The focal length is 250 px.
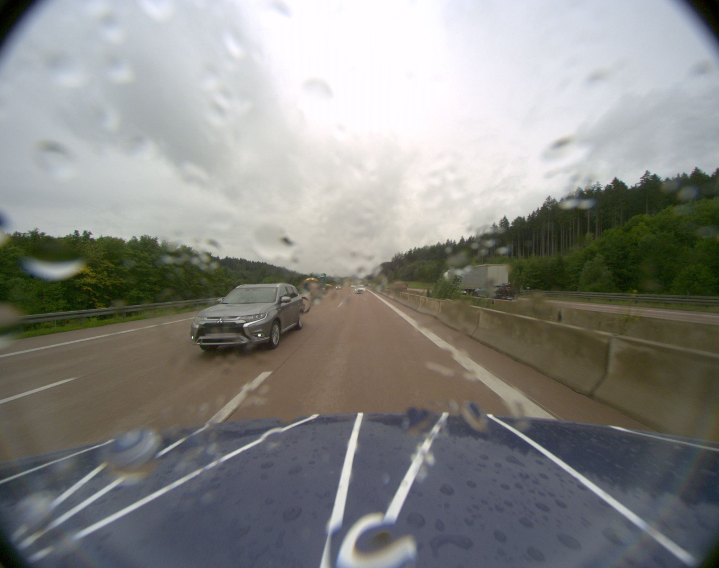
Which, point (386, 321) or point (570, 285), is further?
point (570, 285)

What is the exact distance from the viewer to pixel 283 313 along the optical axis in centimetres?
716

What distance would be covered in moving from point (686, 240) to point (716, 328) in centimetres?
4304

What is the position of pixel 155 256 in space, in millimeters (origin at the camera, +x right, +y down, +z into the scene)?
(-38352, -5671, 47189)

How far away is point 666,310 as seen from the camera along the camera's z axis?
670 inches

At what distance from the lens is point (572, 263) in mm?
50132

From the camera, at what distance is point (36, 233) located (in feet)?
113

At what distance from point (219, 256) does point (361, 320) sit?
71780 mm

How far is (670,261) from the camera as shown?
116 feet

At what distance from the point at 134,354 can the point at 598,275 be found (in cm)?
5613

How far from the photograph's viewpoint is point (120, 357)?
6.46 meters

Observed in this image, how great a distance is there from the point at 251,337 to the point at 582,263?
58.2 meters

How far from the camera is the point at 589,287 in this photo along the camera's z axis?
130 feet

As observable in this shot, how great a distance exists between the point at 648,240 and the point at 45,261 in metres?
82.1

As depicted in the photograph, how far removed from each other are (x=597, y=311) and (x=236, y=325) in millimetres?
19336

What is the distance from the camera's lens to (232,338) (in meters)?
5.50

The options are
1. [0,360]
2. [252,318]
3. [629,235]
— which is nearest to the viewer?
[252,318]

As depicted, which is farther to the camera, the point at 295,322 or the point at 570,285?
the point at 570,285

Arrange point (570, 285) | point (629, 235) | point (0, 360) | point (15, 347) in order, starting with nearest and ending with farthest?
point (0, 360) < point (15, 347) < point (629, 235) < point (570, 285)

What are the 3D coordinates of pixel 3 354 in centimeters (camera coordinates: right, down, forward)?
(-1018, 191, 719)

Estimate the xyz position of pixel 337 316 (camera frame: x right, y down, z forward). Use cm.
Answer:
(-124, 154, 1320)

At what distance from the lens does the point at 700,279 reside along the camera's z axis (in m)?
25.6

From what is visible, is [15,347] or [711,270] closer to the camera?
[15,347]
